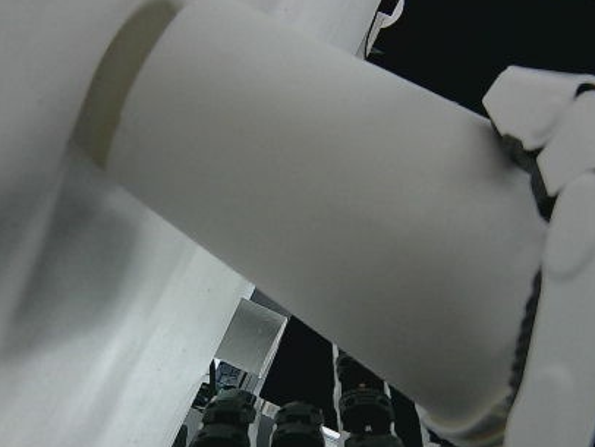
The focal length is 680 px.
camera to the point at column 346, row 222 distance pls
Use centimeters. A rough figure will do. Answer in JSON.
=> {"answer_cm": 12}
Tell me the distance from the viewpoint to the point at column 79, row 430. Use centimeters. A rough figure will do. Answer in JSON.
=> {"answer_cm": 24}
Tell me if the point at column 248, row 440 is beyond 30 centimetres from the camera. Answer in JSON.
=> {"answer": false}
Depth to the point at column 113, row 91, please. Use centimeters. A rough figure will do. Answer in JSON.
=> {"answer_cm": 16}
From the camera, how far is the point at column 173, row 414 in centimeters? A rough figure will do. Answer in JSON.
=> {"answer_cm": 40}
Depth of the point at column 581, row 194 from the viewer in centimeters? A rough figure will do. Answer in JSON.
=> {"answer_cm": 8}
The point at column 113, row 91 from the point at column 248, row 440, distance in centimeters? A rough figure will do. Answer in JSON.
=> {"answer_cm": 9}
